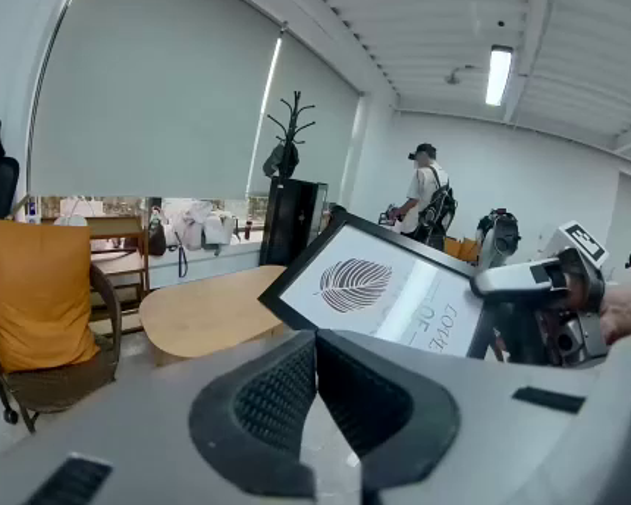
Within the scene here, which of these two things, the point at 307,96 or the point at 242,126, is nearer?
the point at 242,126

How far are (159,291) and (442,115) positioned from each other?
437.9cm

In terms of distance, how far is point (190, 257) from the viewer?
159.9cm

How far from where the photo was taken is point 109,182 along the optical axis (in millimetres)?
1103

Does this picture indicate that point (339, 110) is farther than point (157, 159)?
Yes

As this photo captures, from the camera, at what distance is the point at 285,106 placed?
6.332 feet

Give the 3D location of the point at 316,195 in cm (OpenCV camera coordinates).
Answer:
(0.7, -45.7, 175.2)

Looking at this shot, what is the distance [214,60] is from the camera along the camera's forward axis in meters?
1.240

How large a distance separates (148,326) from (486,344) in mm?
991

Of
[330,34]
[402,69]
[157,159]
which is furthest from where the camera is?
[402,69]

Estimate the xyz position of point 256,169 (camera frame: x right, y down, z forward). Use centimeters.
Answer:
(-58.0, -79.7, 200.2)

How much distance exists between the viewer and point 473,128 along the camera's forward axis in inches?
111.98

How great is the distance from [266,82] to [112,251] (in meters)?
1.869

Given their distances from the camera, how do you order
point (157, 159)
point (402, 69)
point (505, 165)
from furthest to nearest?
point (505, 165)
point (402, 69)
point (157, 159)

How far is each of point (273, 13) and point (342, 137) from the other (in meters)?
1.804

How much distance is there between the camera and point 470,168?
301.6 centimetres

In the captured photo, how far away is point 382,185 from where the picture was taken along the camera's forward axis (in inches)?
147.71

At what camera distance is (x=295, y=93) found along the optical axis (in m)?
1.424

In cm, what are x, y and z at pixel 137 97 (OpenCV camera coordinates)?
(-118.7, -97.7, 99.2)

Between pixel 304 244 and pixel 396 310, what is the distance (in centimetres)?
171.2

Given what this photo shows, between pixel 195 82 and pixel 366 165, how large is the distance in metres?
2.680

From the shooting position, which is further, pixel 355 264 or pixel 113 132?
pixel 113 132

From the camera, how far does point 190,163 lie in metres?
1.498
